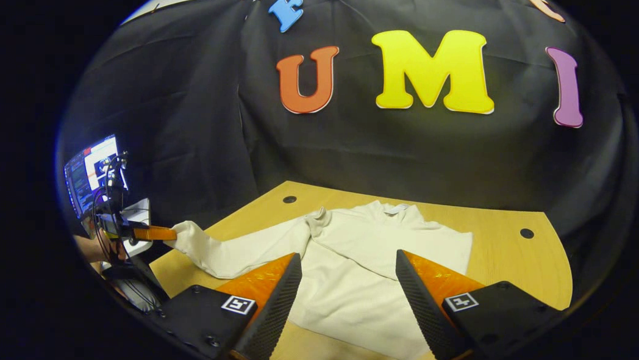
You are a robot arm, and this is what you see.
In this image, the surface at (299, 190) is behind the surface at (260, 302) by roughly 77.9 cm.
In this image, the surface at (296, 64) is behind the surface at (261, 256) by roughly 22.0 cm.
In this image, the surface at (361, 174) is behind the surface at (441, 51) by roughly 35.1 cm.
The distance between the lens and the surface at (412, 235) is 46.7 cm.
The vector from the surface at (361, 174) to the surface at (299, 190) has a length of 29.5 cm.
